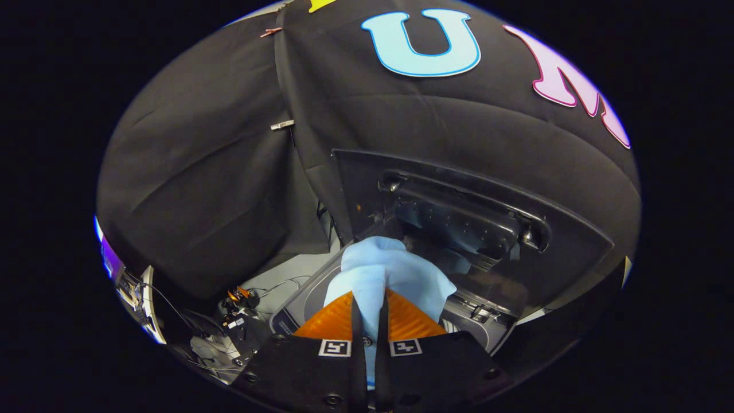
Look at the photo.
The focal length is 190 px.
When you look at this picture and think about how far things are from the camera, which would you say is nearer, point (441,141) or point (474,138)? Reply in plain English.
Looking at point (441,141) and point (474,138), the camera sits closer to point (474,138).
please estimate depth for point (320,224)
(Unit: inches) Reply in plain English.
Point (320,224) appears at a camera distance of 40.3 inches.
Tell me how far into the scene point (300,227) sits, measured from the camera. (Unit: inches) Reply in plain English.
Point (300,227) sits 39.8 inches from the camera.
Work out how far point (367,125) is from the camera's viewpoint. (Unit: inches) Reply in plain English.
The image puts point (367,125) at a depth of 22.1 inches.
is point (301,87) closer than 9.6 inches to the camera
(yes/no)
no
